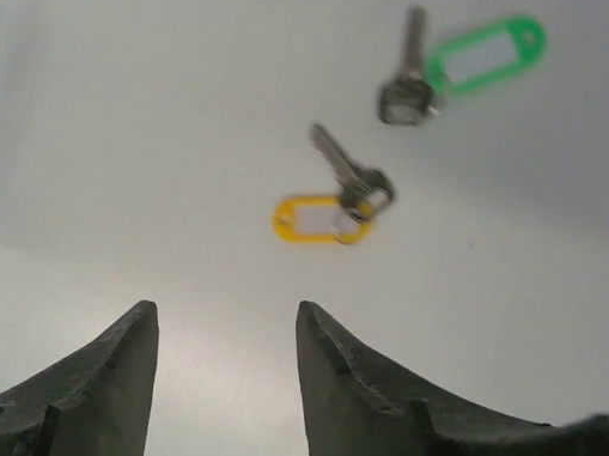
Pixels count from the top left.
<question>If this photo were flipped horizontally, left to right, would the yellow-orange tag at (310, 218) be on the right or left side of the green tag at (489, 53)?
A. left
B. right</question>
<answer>B.</answer>
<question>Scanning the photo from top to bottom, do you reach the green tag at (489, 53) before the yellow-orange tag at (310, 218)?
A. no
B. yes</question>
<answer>B.</answer>
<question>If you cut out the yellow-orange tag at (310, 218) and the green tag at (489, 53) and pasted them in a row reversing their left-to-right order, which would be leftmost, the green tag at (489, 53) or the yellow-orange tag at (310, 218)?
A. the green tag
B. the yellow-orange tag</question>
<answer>A.</answer>
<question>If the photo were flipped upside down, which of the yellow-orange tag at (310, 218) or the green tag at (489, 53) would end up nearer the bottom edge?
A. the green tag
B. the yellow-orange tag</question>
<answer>A.</answer>
